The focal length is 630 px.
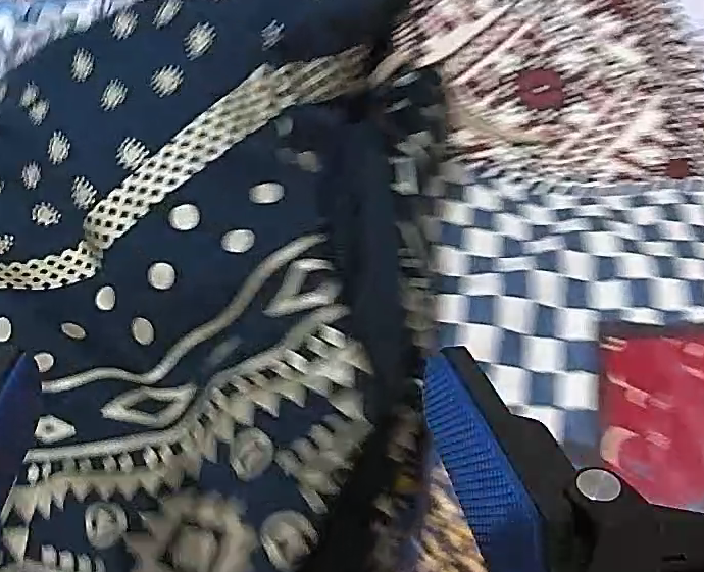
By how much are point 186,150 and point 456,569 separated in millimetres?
170

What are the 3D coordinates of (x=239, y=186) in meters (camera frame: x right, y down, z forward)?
(-0.035, -0.031, 0.191)

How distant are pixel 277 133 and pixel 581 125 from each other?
0.220 metres

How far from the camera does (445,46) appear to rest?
14.64 inches

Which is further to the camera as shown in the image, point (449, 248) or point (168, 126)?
point (449, 248)

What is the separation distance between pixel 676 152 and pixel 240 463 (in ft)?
0.952

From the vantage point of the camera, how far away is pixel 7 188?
20.1cm

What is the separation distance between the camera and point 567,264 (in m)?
0.261

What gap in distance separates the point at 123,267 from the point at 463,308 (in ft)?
0.431

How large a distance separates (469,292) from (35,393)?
18.5cm

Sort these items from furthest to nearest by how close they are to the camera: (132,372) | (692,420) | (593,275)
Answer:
(593,275) → (692,420) → (132,372)

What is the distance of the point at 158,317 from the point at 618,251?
19.7cm

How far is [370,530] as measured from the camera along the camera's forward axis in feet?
0.676

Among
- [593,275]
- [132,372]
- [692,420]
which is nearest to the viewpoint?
[132,372]

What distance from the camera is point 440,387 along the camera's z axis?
4.50 inches

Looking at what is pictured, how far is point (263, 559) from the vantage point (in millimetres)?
146

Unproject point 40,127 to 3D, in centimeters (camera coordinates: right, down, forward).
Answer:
(-11.3, -5.7, 20.4)

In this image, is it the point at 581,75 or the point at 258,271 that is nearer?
the point at 258,271

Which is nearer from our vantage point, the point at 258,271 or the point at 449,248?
the point at 258,271

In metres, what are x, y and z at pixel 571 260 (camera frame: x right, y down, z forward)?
(0.097, -0.009, 0.263)

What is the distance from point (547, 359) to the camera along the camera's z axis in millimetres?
238

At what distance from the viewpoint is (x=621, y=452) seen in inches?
8.46

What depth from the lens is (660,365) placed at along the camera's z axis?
231mm
